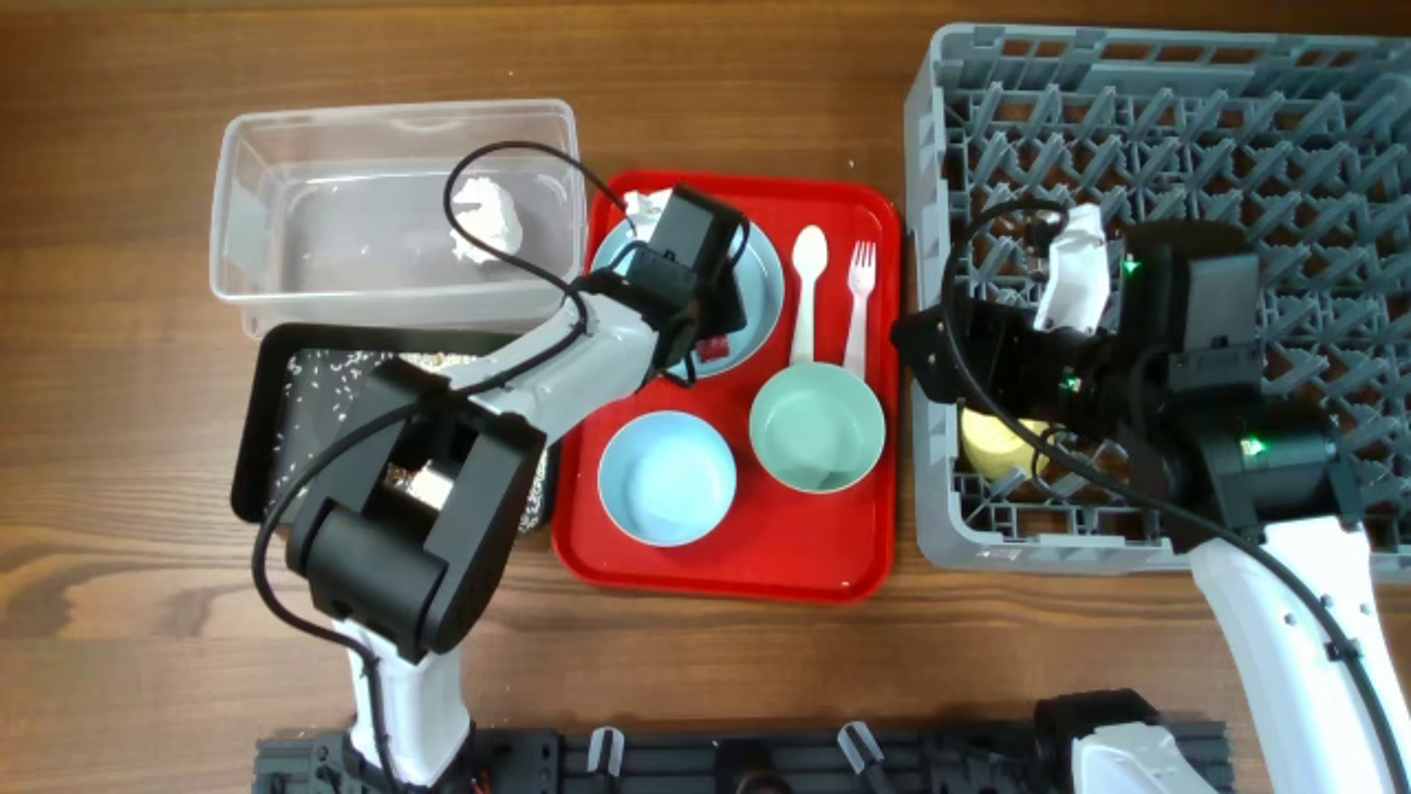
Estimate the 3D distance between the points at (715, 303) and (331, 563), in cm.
43.3
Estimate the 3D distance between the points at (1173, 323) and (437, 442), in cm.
37.9
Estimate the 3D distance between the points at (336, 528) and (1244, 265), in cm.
45.8
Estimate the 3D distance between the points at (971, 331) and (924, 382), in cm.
4.5
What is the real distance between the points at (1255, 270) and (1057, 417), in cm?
14.3
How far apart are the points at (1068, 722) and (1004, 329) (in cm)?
28.7
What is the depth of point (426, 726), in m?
0.620
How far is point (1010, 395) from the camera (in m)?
0.608
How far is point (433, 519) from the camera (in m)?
0.503
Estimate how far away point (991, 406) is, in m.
0.600
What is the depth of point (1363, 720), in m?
0.419
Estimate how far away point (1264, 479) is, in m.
0.456
